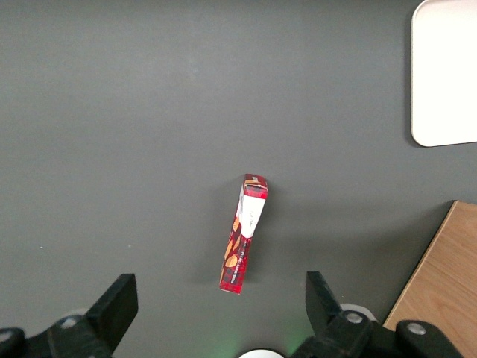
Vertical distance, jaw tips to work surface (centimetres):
43.8
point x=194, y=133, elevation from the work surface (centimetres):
0.0
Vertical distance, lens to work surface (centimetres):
58.9
